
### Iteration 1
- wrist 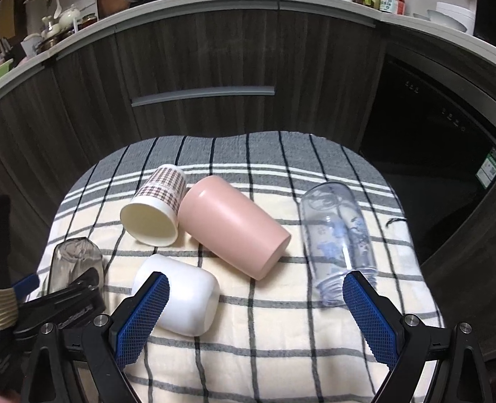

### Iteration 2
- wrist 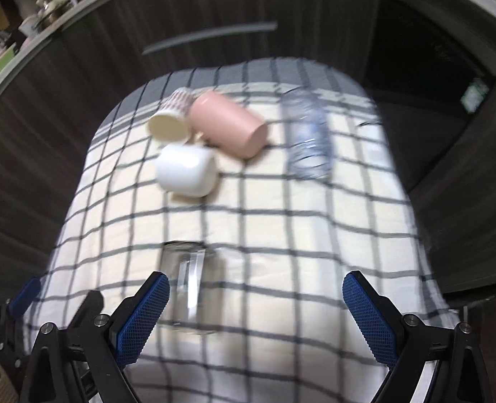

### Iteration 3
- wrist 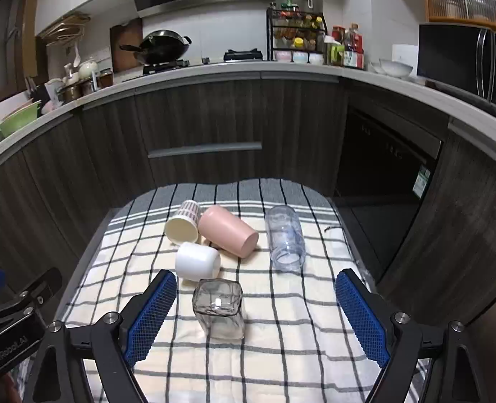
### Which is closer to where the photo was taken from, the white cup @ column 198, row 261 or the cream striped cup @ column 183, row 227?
The white cup.

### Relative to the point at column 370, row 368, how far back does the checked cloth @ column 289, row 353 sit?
6.4 cm.

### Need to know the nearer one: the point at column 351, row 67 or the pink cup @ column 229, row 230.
The pink cup @ column 229, row 230.

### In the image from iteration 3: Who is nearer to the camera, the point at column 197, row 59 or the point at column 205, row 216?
The point at column 205, row 216.

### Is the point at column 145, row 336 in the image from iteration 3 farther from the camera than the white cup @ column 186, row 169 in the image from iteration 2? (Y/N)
N.

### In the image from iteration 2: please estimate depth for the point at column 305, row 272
24.2 cm.

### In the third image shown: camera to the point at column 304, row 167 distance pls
112.7 cm.

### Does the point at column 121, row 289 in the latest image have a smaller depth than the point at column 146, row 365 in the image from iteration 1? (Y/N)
N.

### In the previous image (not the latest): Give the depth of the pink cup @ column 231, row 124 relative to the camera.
28.3 cm.

